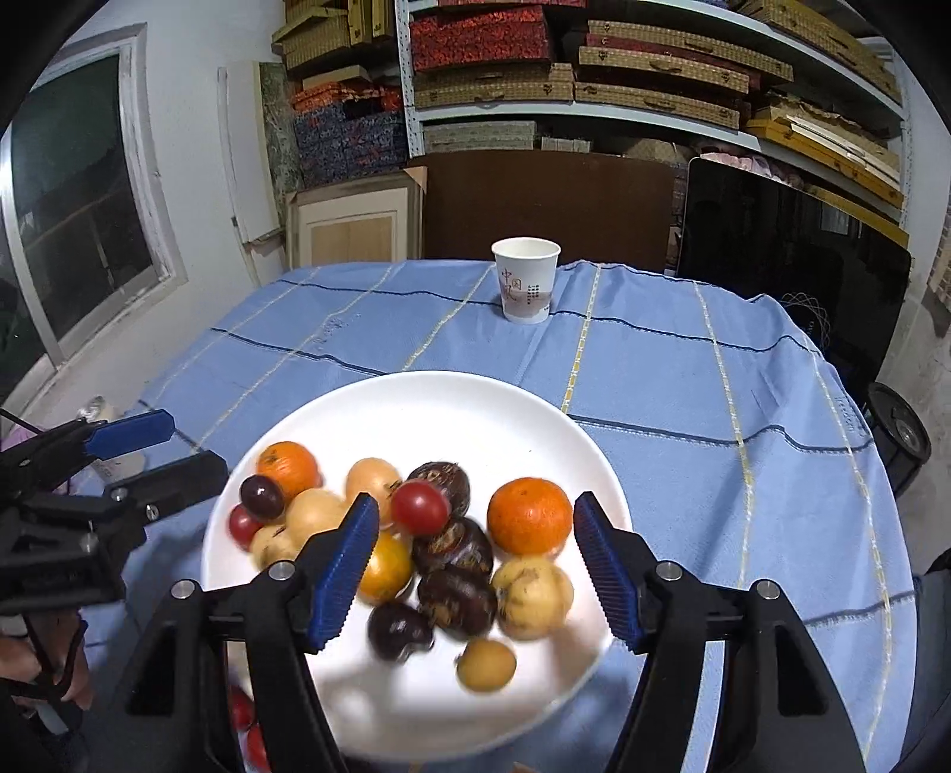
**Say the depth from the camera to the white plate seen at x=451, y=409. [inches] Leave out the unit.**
10.8

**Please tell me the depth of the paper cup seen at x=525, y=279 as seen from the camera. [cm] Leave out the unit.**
36.3

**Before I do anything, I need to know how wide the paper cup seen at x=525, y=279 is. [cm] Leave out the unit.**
6.0

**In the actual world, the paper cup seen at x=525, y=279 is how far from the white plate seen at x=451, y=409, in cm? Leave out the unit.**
17.5

